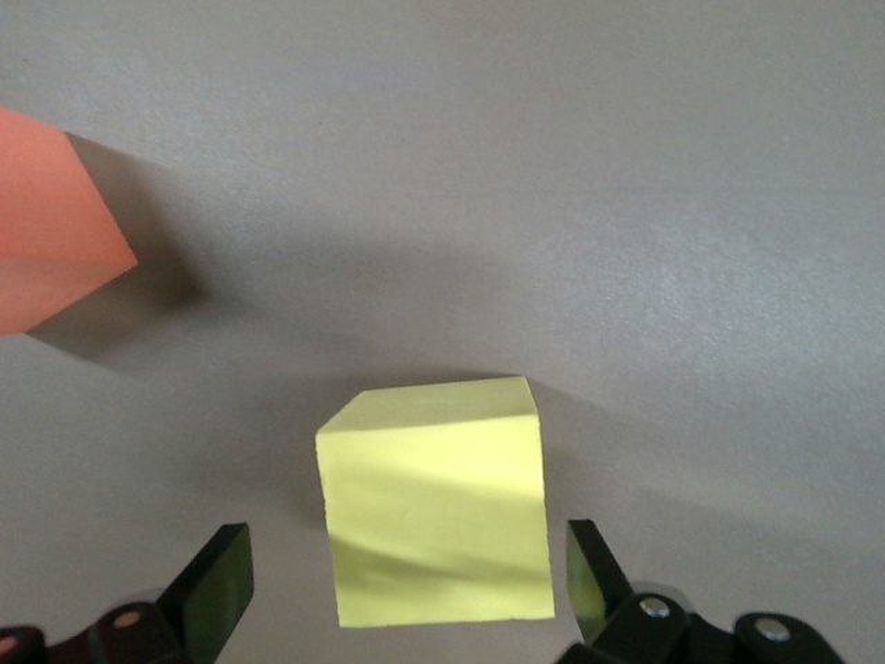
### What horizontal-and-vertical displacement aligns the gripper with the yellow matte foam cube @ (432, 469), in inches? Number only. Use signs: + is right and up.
0.3, 1.0

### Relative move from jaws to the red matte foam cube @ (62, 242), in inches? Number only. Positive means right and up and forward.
-4.5, 3.5, 0.8

